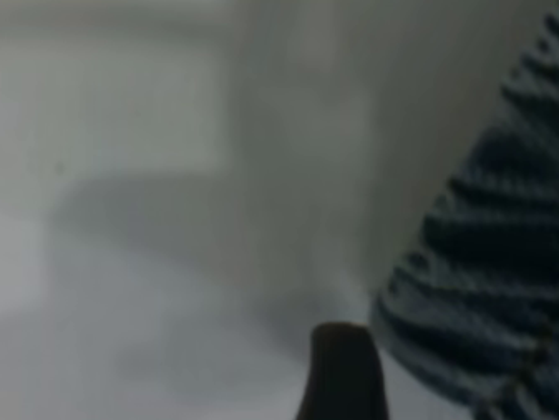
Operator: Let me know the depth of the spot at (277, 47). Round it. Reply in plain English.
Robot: 5 inches, roughly.
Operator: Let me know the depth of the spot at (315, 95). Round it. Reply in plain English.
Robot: 5 inches, roughly.
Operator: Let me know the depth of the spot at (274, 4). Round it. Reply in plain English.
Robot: 5 inches, roughly.
